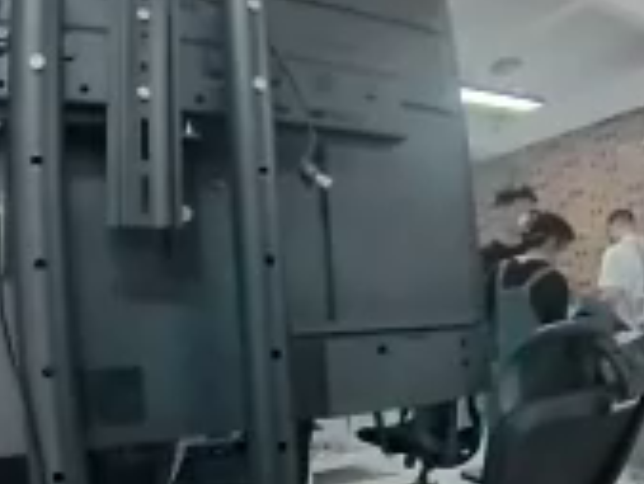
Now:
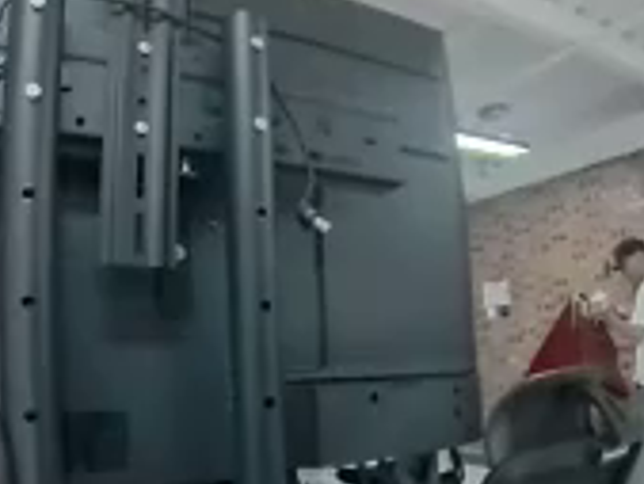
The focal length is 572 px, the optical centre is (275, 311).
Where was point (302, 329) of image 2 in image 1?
[308, 283]
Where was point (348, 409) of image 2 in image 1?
[356, 361]
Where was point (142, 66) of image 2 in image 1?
[143, 33]
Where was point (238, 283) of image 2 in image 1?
[243, 241]
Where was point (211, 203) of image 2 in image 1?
[214, 164]
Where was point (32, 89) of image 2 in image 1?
[36, 60]
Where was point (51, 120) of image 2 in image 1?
[56, 89]
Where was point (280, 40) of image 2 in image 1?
[277, 0]
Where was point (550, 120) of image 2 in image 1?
[563, 73]
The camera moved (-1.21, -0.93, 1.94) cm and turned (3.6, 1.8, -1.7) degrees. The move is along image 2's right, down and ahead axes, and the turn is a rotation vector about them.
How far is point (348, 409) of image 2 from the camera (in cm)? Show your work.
Same point in image 1: (356, 361)
Lens distortion: small
Without the rotation = (356, 361) rotated by (-3.6, -1.8, 1.7) degrees = (336, 399)
Disparity in x = 336 - 348 = -12 px
Pixels from centre = 336 - 275 = 61 px
Depth = (focal length × move right - pixels from centre × move ahead) / disparity = (572 × (-1.21) - 61 × 1.94) / (-12) = (-692.12 - 118.34) / (-12) = -810.46 / (-12) = 67.5 cm
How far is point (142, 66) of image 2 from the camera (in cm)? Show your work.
Same point in image 1: (143, 33)
Lens distortion: too large to triangulate
Depth by eye ≈ 54.7 cm
